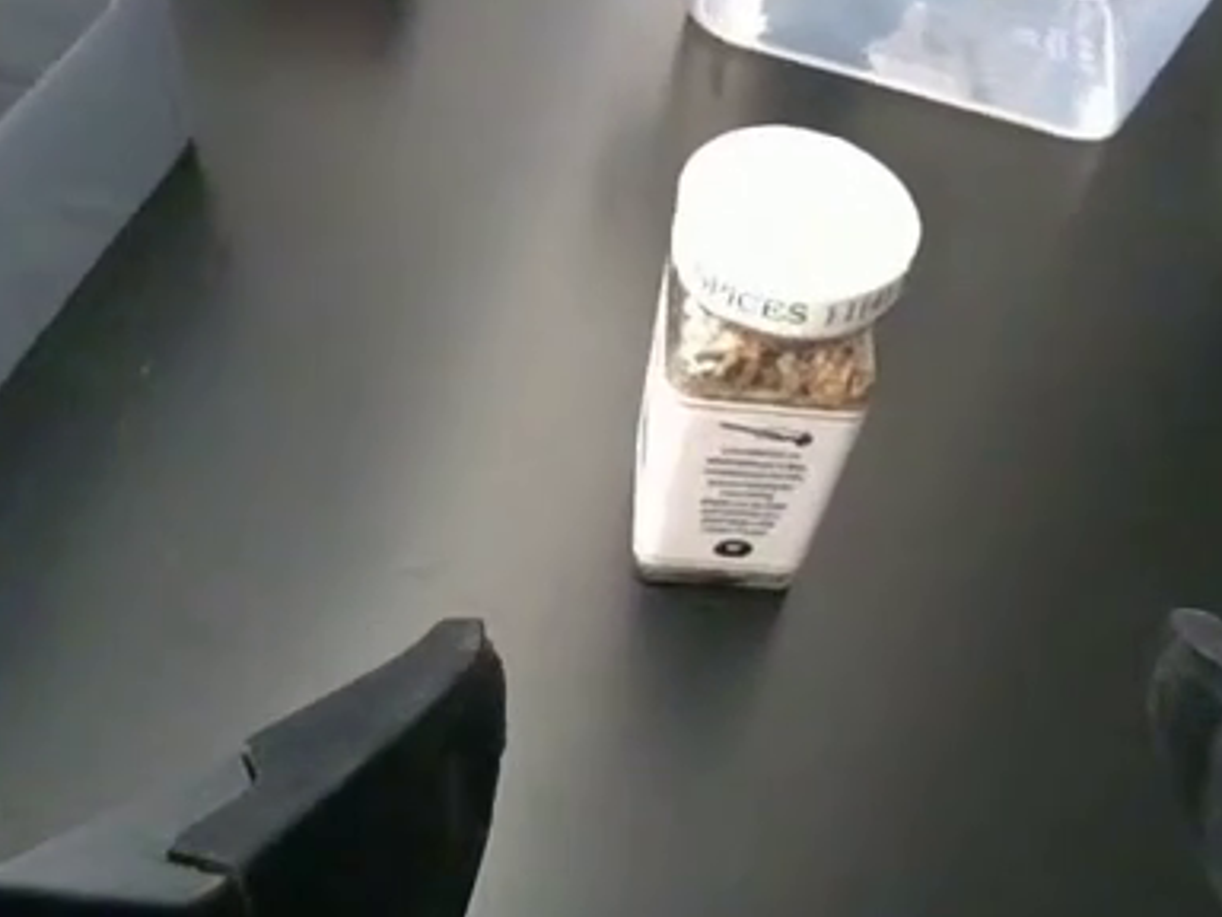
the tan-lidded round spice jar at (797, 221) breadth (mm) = 45
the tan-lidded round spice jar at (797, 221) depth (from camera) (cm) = 18.5
